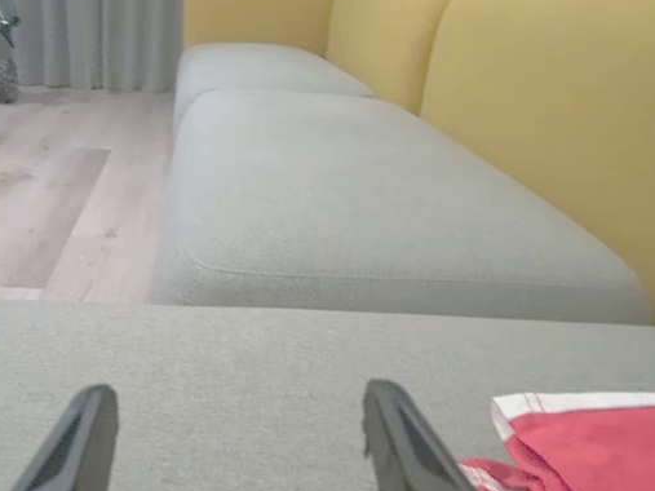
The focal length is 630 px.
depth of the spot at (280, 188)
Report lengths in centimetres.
83.5

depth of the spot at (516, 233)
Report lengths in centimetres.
79.1

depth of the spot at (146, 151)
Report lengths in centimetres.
240.3

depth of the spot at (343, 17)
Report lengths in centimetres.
258.3

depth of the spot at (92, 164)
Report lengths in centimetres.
215.9

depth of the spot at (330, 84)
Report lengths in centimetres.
190.8

